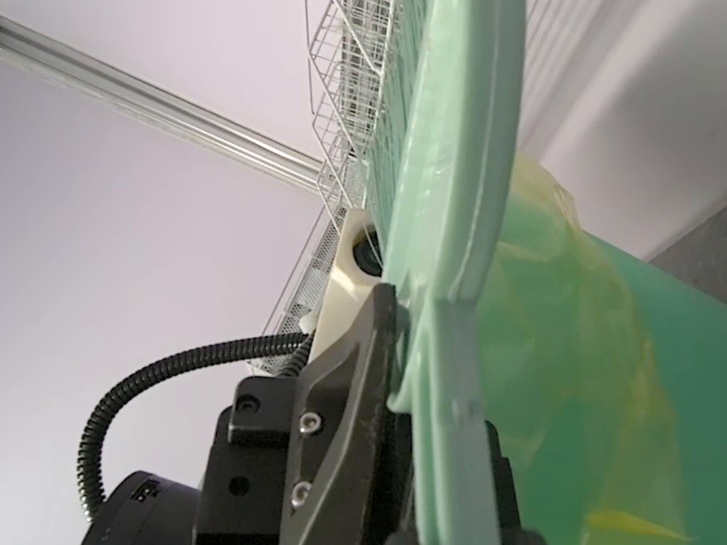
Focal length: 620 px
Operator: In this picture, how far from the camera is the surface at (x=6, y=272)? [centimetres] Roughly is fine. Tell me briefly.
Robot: In this image, the depth of the surface at (x=6, y=272) is roughly 96 cm.
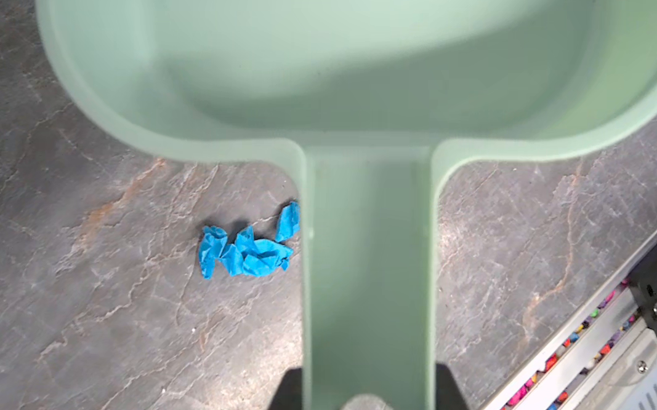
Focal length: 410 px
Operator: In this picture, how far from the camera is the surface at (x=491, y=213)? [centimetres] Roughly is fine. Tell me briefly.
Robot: In this image, the depth of the surface at (x=491, y=213) is roughly 31 cm.
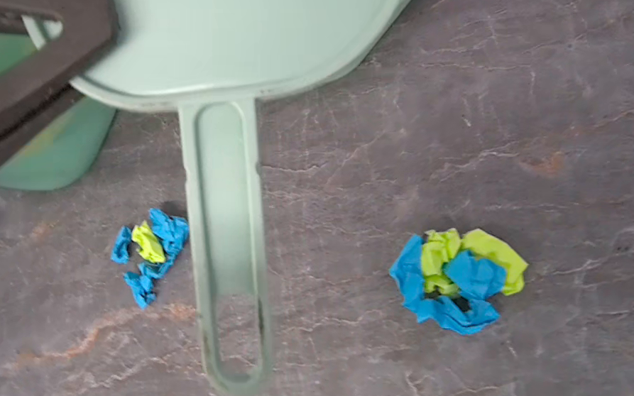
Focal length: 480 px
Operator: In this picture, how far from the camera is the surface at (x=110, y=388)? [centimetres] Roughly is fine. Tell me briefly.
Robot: In this image, the depth of the surface at (x=110, y=388) is roughly 32 cm.
